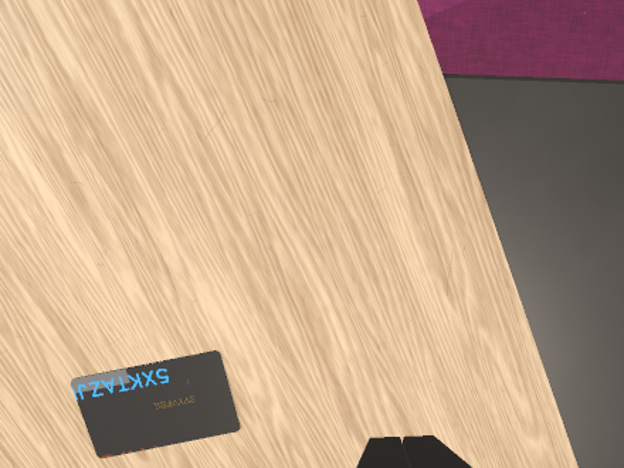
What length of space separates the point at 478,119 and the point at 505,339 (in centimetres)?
12.8

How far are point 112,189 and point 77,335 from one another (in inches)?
3.38

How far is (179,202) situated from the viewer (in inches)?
12.06

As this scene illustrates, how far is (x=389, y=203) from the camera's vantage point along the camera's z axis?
1.014 ft

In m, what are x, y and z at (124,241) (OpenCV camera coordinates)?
(-0.099, 0.004, 0.311)

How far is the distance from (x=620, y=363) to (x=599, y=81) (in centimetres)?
16.7

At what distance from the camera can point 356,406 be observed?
1.116 feet

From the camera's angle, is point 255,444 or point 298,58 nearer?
point 298,58

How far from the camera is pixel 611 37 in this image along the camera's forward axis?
923 mm

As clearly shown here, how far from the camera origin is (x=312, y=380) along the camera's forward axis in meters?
0.335

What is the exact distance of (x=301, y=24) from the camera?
28.6 cm

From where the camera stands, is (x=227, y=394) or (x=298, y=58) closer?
(x=298, y=58)

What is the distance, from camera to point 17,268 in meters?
0.314

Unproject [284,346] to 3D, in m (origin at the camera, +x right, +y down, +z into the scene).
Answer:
(-0.016, 0.064, 0.329)

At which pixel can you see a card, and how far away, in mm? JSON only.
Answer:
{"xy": [156, 404], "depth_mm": 335}

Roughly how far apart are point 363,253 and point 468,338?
82mm

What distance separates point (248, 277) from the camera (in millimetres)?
318
